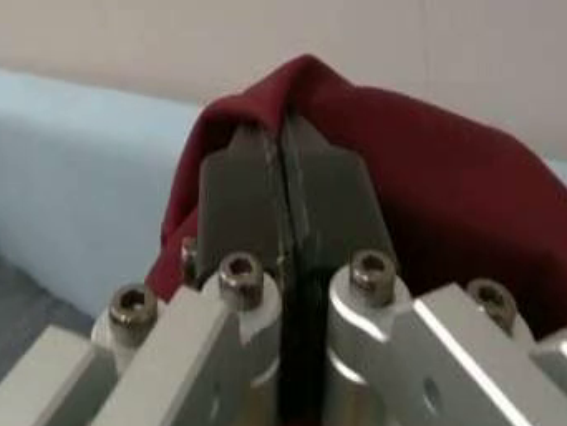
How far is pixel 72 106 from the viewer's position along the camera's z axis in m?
0.97

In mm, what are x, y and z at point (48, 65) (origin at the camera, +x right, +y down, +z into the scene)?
(-509, -239, 1102)

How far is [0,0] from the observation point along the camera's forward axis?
3.581 feet

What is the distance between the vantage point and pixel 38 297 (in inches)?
47.03

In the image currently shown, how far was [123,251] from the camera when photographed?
38.65 inches

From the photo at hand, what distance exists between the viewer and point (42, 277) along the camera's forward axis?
4.032 feet

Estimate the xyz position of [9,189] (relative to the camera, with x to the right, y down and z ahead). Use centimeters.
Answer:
(-62.1, -3.7, 115.5)

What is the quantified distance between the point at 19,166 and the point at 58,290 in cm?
24.2

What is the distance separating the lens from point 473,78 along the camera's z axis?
656 mm

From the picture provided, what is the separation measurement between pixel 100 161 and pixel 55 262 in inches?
13.33

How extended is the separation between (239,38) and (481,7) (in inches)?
13.70

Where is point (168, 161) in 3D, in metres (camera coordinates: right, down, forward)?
(-0.178, -0.059, 0.814)

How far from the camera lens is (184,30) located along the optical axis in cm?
85.9

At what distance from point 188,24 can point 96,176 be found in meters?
0.27

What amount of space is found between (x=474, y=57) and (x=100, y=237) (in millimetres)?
703

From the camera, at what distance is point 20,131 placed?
103.1cm

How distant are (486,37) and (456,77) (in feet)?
0.17

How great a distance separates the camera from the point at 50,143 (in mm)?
988
